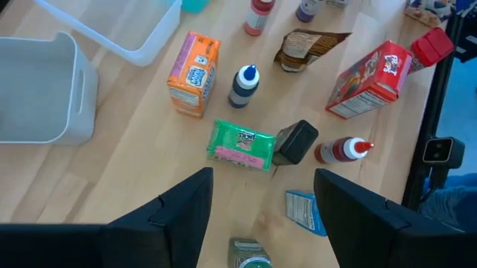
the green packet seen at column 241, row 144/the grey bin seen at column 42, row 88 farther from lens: the grey bin
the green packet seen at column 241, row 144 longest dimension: 7.3 cm
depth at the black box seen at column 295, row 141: 31.6 cm
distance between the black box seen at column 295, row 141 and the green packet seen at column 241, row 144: 9.0 cm
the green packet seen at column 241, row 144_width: 4.2 cm
